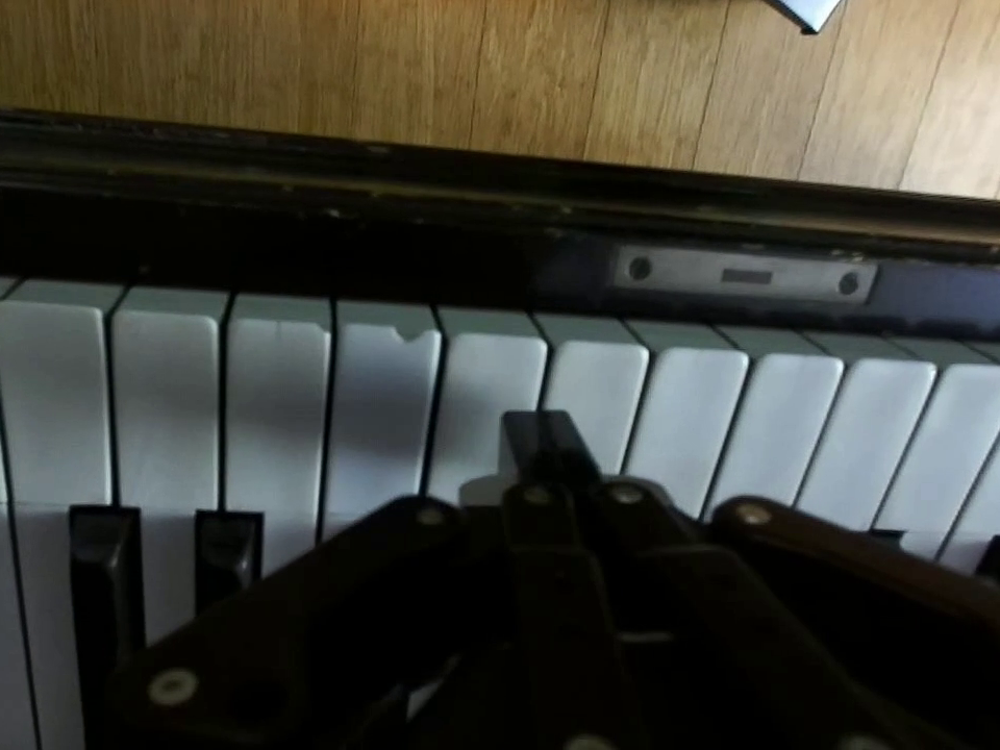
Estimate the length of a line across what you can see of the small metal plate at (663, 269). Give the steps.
True size ≈ 6.6 cm
Opposite edges: (613, 266), (872, 283)
Apparent size = √((872 - 613)² + (283 - 266)²) = 260 px
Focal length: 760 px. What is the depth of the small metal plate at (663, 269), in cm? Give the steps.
Distance from the camera = focal length × true size / apparent size = 760 × 6.6 / 260 = 19.3 cm
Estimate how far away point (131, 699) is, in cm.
8.2
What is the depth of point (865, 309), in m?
0.191
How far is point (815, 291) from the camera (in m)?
0.188
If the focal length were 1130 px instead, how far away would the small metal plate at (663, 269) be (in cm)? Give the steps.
Distance from the camera = focal length × true size / apparent size = 1130 × 6.6 / 260 = 28.7 cm
